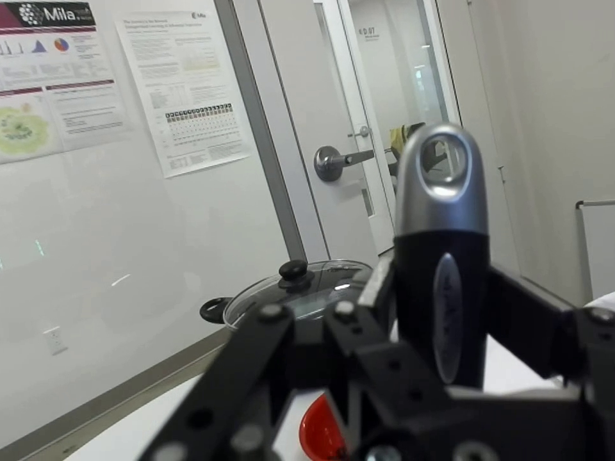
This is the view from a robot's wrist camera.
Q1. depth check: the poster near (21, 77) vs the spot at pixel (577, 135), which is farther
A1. the poster near (21, 77)

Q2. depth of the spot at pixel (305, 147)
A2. about 1.32 meters

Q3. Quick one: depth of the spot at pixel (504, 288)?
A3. about 0.14 meters

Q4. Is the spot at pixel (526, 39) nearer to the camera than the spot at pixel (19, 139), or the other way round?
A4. the spot at pixel (526, 39)

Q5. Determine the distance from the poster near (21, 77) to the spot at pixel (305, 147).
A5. about 1.44 meters

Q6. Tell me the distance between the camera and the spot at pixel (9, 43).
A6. about 2.03 meters

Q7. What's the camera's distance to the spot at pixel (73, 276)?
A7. about 2.23 meters

